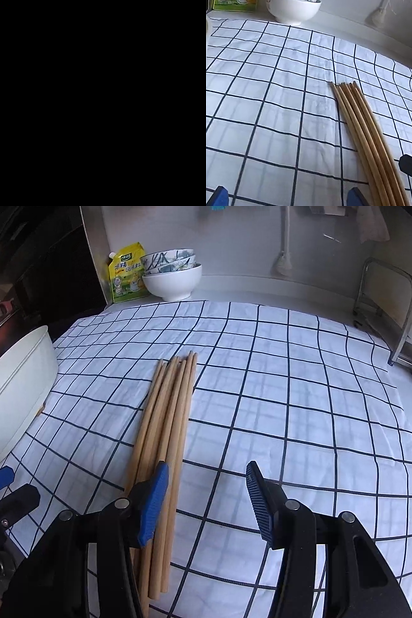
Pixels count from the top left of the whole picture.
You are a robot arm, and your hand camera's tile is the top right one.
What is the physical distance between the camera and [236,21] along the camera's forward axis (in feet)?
1.199

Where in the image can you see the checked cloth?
(273, 117)

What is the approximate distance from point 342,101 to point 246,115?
127 mm

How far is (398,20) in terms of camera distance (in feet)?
1.690

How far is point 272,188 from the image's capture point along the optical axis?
144 mm

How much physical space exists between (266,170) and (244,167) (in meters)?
0.019

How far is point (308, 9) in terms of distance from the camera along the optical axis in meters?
0.410

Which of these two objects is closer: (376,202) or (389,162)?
(376,202)

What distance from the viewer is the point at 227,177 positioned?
0.139 metres

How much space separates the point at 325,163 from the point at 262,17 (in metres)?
0.430

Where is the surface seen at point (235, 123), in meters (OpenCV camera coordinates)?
(-0.075, 0.019, 0.185)

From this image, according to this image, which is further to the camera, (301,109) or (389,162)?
(301,109)

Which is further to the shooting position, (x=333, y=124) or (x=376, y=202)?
(x=333, y=124)

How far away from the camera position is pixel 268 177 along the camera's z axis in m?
0.151

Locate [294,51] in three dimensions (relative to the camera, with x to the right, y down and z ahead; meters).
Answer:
(-0.024, -0.093, 0.338)

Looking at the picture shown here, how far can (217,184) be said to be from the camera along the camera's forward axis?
5.17 inches

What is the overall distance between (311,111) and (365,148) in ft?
0.255

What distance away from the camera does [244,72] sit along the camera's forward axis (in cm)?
25.6
